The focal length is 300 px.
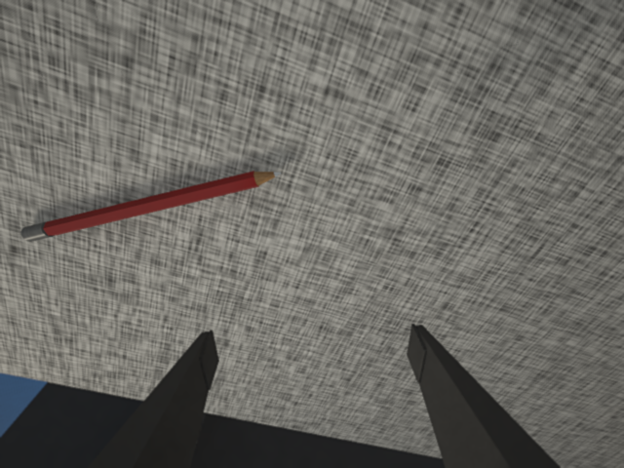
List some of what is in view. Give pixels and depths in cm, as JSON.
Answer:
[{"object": "pencil", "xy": [147, 205], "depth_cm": 15.0}]

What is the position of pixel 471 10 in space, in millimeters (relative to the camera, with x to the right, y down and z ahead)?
(64, -90, 119)

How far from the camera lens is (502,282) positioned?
0.604 feet

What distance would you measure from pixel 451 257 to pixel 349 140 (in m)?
0.093

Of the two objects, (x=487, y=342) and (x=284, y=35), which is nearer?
(x=284, y=35)

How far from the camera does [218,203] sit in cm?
15.8

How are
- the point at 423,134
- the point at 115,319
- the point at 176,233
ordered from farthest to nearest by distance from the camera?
the point at 115,319 → the point at 176,233 → the point at 423,134

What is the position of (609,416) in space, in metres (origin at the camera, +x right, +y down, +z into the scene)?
(0.252, 0.154, 0.252)

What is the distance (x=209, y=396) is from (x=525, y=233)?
249 millimetres

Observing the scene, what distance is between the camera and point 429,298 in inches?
7.48

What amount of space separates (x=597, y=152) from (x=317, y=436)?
64.0 centimetres

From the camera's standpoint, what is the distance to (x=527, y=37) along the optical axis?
124mm

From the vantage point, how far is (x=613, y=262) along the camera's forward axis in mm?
177

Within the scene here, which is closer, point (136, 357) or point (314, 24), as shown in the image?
point (314, 24)

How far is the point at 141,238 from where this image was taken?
169 millimetres

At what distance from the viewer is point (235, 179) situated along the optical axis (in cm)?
14.5

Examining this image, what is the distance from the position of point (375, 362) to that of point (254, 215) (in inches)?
5.57

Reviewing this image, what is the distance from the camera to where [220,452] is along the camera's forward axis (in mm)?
513
